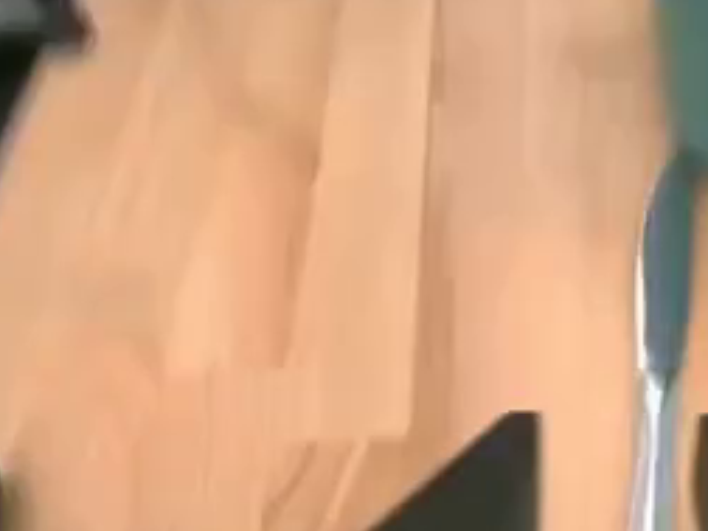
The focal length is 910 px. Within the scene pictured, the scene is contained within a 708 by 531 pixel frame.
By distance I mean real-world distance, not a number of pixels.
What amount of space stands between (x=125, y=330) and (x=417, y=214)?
11.9cm

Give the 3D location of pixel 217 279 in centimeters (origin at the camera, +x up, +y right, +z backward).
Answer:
(-0.6, -5.0, -37.3)

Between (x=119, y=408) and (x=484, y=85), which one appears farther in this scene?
(x=484, y=85)

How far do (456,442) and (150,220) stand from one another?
17.4 cm

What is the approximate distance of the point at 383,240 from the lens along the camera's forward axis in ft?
1.20

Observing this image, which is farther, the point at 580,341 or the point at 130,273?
the point at 130,273

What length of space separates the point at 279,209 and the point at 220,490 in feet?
0.41

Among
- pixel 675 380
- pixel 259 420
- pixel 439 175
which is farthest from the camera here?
pixel 439 175

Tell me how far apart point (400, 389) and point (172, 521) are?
0.275 feet

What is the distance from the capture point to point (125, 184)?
424 millimetres

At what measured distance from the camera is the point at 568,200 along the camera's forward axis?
1.159 feet

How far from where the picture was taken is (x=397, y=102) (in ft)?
1.36

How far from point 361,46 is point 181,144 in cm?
9.6

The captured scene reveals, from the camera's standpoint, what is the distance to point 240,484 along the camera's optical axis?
311 millimetres

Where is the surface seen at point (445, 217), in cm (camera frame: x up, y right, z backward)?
(1.9, 3.7, -36.4)

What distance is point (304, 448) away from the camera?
31.3 cm

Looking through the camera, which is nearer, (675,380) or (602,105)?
(675,380)

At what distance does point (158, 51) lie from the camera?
1.580 feet

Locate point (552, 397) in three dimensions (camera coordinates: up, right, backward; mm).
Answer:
(-44, 67, -300)

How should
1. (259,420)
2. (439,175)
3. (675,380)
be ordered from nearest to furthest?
(675,380) < (259,420) < (439,175)

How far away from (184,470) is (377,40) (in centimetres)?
22.9

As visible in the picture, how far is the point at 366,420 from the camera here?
0.31 meters

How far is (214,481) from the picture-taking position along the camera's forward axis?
1.029 feet
